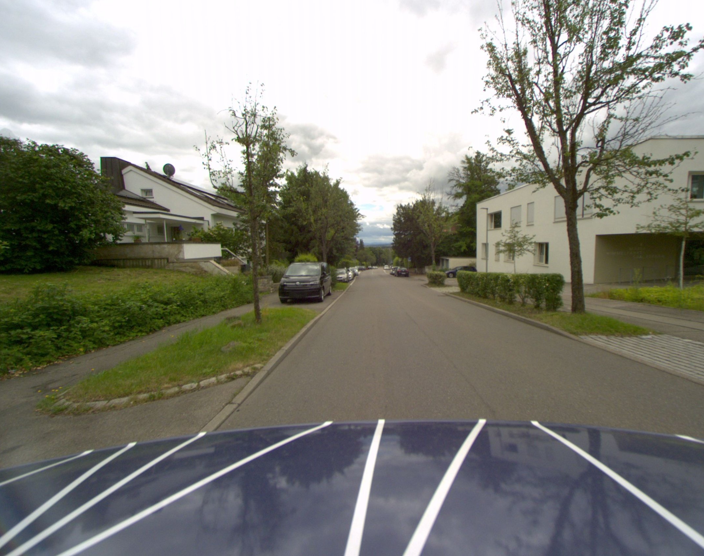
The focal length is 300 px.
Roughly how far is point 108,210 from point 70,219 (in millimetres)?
1325

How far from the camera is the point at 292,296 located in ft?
42.6

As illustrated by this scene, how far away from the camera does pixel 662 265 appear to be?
16.5 m

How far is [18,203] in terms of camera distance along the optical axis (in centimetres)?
1099

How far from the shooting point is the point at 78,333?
640 cm

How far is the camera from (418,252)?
46102 millimetres

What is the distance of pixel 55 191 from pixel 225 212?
454 inches

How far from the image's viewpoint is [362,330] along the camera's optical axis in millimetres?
7848

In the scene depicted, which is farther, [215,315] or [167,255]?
[167,255]

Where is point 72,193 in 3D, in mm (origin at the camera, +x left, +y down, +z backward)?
(10071, -3113, -11994)

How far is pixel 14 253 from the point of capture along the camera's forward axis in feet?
38.6

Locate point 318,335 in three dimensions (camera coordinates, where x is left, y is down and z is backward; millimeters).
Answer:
(772, 1442, -7627)

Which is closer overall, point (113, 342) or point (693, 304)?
point (113, 342)

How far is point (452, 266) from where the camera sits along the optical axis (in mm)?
40953

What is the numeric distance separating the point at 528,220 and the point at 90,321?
90.9ft

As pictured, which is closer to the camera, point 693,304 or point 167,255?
point 693,304

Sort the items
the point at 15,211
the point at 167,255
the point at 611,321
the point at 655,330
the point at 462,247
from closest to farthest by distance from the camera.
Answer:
the point at 655,330
the point at 611,321
the point at 15,211
the point at 167,255
the point at 462,247

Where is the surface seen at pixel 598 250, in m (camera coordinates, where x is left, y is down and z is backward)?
(-15.07, -1.67, -16.62)

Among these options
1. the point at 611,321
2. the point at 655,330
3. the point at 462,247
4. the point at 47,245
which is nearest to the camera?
the point at 655,330

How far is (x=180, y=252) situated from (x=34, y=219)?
481 cm

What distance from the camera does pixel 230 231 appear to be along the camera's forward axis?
22.4 meters

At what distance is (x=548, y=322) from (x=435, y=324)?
9.37 ft

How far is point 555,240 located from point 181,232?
2776cm
